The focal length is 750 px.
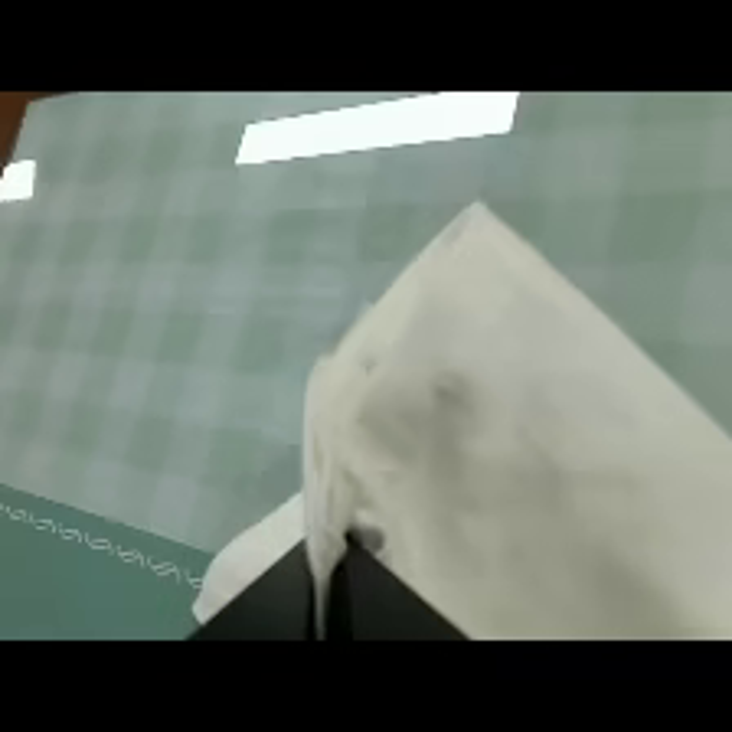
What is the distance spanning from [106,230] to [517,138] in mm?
359

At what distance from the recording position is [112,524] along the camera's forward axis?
1.746 feet

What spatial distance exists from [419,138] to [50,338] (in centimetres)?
35.8

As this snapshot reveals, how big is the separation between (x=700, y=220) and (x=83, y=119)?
21.87 inches

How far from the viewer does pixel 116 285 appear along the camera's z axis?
0.602 m

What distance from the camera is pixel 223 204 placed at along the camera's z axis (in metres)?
0.547

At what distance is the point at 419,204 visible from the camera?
17.38 inches

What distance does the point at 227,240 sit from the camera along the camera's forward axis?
0.535 metres

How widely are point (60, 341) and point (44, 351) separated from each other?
2.3 cm

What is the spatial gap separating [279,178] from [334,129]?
5.0cm

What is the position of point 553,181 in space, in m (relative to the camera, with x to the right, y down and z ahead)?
(0.124, -0.119, 0.394)

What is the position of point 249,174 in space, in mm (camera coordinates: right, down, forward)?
(-48, -167, 537)

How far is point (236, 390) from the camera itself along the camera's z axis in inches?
19.38

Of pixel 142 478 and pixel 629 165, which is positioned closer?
pixel 629 165

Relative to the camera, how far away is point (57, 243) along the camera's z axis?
2.199 ft

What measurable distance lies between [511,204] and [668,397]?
0.452 feet

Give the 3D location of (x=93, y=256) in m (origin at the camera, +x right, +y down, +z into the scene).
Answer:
(-0.189, -0.127, 0.631)

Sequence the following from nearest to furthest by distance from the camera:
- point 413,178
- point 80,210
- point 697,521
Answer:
1. point 697,521
2. point 413,178
3. point 80,210

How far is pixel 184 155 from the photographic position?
1.934 feet

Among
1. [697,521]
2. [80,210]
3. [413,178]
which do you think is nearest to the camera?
[697,521]

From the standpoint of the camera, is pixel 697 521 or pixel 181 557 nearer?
pixel 697 521

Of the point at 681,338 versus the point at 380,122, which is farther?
the point at 380,122

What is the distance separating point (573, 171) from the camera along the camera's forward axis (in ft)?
1.275
